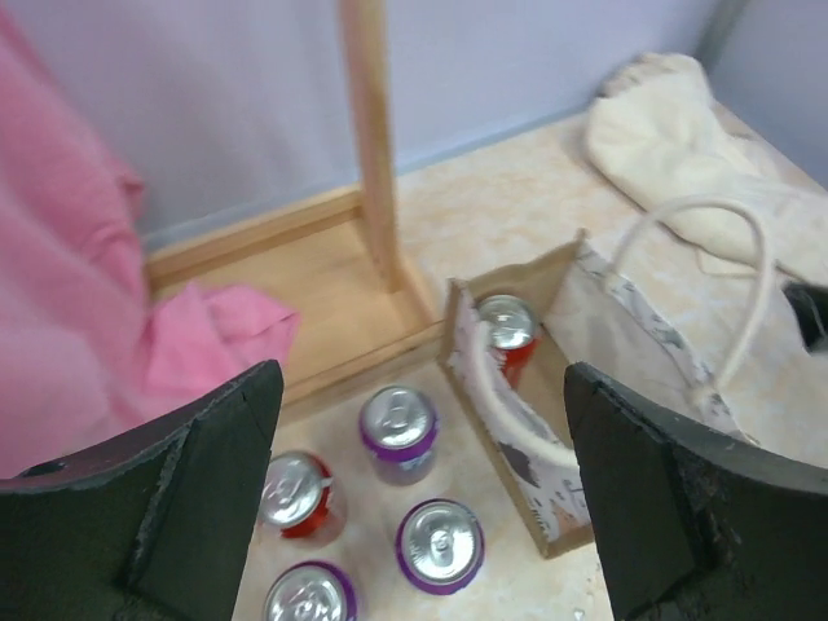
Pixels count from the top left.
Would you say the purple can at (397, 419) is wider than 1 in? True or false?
true
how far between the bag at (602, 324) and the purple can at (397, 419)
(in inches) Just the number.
8.4
